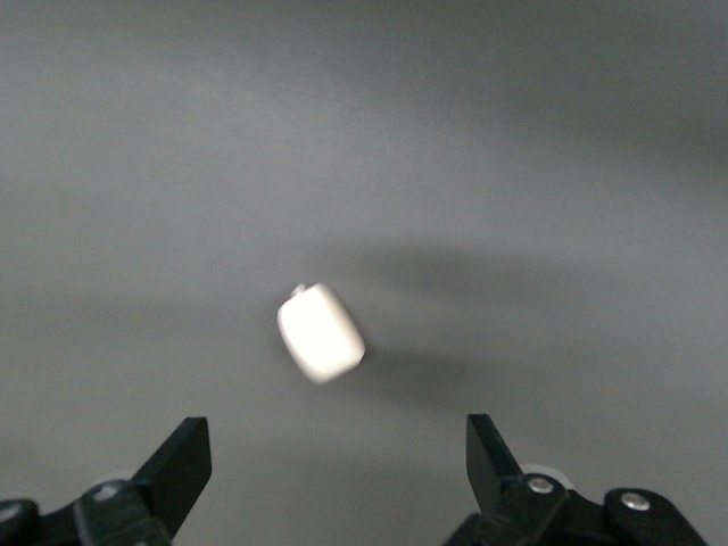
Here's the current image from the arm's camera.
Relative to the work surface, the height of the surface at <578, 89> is 0.000 m.
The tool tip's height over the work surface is 0.161 m.
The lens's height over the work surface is 0.309 m.
